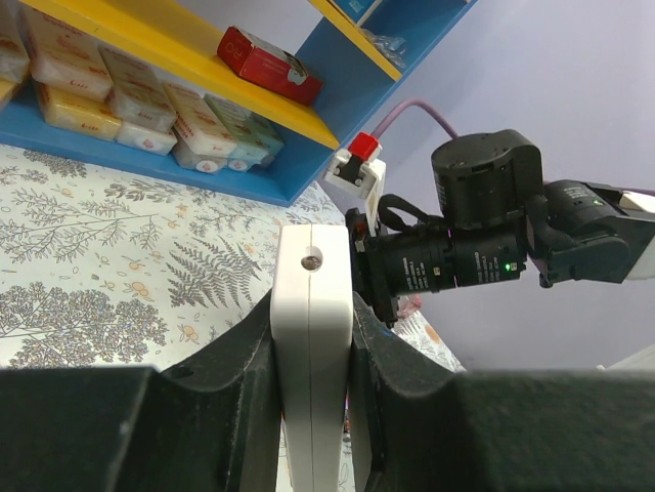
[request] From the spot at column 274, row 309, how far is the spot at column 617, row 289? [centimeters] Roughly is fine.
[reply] Best guess: 77 centimeters.
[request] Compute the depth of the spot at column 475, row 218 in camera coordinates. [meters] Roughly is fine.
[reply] The depth is 0.29 meters.
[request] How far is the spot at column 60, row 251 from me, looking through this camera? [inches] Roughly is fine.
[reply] Roughly 13 inches.
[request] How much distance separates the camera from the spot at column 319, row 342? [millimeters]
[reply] Looks like 94 millimeters.
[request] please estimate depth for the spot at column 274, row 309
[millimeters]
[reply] Estimated at 93 millimeters.
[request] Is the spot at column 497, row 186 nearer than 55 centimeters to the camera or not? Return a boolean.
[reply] true
